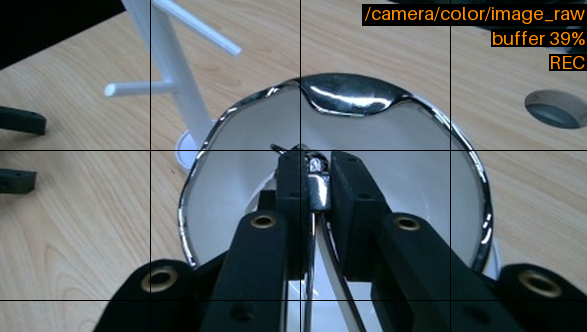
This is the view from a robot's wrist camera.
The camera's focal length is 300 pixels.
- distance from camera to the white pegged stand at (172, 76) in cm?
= 19.2
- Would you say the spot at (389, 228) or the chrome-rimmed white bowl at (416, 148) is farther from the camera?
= chrome-rimmed white bowl at (416, 148)
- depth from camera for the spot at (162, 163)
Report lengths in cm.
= 26.9
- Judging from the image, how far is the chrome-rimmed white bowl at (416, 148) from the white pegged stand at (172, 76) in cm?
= 15.3
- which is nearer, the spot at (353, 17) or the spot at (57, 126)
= spot at (57, 126)
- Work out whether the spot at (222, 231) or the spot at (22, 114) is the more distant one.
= spot at (22, 114)
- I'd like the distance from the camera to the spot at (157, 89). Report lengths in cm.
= 18.4
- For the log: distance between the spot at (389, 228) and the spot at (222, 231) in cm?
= 10.6
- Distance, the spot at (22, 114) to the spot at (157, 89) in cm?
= 20.5
